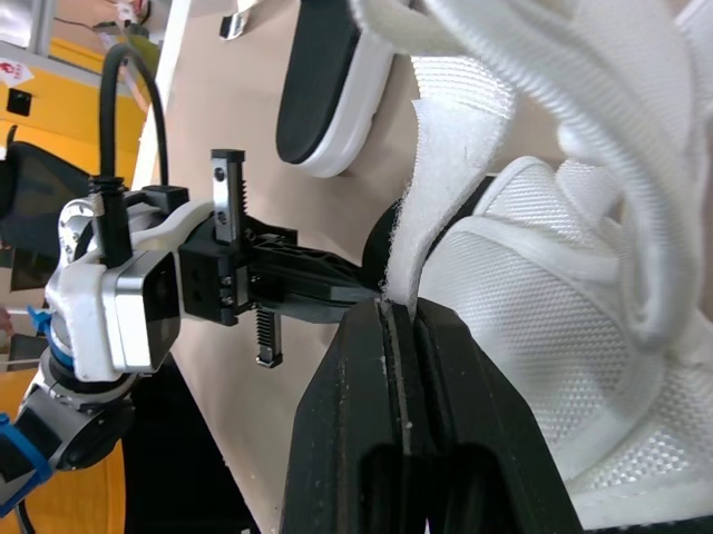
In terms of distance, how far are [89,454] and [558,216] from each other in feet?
1.128

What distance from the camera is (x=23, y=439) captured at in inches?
11.08

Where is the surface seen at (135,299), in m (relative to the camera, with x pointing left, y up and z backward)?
(0.079, -0.011, -0.153)

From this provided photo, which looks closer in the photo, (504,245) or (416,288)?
(416,288)

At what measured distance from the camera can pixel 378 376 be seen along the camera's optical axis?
6.4cm

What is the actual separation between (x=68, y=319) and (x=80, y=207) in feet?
0.306

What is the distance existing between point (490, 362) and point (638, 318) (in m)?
0.042

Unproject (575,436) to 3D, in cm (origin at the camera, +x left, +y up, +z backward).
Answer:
(-4.8, -3.7, -9.5)

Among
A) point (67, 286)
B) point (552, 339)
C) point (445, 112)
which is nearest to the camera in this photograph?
point (445, 112)

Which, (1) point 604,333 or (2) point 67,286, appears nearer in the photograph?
(1) point 604,333

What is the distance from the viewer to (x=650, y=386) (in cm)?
8.7

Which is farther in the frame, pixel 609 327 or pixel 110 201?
pixel 110 201

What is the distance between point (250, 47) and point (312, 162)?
23.2 centimetres

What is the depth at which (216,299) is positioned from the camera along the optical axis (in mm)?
198

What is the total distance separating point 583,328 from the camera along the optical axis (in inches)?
4.00

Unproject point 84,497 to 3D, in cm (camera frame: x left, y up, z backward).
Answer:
(24.9, -20.8, -39.0)

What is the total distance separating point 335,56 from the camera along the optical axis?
0.741 ft

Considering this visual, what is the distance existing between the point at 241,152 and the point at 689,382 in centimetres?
17.3

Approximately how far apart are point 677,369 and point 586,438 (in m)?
0.024

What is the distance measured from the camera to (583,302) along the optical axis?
0.104 metres

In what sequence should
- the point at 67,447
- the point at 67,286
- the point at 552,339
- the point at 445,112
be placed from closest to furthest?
1. the point at 445,112
2. the point at 552,339
3. the point at 67,286
4. the point at 67,447

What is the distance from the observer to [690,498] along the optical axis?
0.086 m

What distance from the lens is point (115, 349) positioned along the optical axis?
161mm
